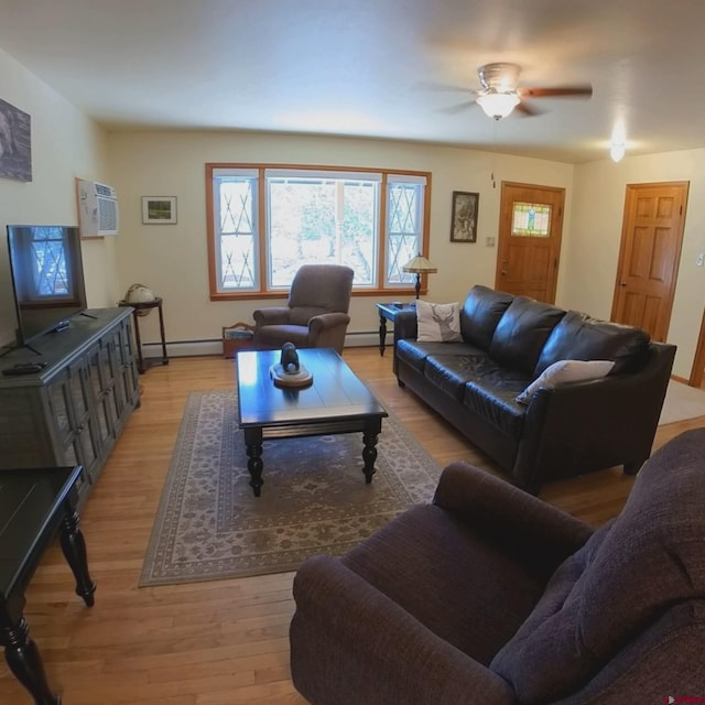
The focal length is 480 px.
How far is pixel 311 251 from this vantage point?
538cm

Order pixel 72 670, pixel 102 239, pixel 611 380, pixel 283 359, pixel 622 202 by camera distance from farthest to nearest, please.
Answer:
pixel 622 202 → pixel 102 239 → pixel 283 359 → pixel 611 380 → pixel 72 670

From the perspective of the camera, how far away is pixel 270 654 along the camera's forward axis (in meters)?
1.65

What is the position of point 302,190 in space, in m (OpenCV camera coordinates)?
(-0.55, -1.77, 5.23)

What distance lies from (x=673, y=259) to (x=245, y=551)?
5101mm

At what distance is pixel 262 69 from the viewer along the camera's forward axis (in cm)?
284

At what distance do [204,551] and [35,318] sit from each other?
152cm

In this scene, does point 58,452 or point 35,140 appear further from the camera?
point 35,140

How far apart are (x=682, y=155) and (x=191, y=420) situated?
17.5ft

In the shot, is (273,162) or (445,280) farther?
(445,280)

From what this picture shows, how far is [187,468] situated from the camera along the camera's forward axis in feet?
9.32

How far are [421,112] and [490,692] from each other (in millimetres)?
3890

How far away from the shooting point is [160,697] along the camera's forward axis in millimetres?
1490

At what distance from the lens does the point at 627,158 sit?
5469mm

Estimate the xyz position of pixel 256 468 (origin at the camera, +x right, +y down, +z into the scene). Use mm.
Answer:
(-501, 603, 2488)

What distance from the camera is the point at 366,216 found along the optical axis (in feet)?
18.0

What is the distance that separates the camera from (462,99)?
3.39 metres

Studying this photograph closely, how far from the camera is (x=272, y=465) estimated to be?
2.87 meters

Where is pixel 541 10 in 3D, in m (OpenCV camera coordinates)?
(0.79, -1.42, 1.99)

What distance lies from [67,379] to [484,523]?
2.01 m

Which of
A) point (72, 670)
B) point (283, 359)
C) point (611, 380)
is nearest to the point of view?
point (72, 670)

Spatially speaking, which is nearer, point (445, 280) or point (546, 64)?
point (546, 64)

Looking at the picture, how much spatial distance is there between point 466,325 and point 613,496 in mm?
1817
